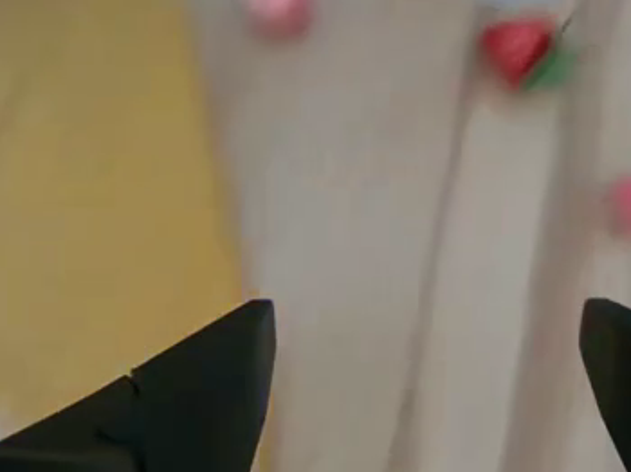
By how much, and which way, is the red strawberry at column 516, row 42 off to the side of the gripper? The sideways correction needed to align the end effector with the red strawberry at column 516, row 42 is 5.2 centimetres to the right.
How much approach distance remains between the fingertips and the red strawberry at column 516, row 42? Counting only the direction the gripper points, the red strawberry at column 516, row 42 is ahead of the jaw tips by 18.6 centimetres.
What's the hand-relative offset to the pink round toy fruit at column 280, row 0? In the end effector's own frame, reaching the pink round toy fruit at column 280, row 0 takes a move of 5.7 centimetres to the left, 6.3 centimetres up and 19.2 centimetres forward.
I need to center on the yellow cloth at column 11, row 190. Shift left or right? With respect to the fingers, the yellow cloth is located on the left.
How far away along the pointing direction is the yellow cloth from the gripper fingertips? Counting only the direction the gripper points, the yellow cloth is ahead of the jaw tips by 13.5 centimetres.
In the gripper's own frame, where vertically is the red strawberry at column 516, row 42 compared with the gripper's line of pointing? For the arm to point straight at the red strawberry at column 516, row 42, its up/down shift in the gripper's own frame is 4.5 centimetres up.
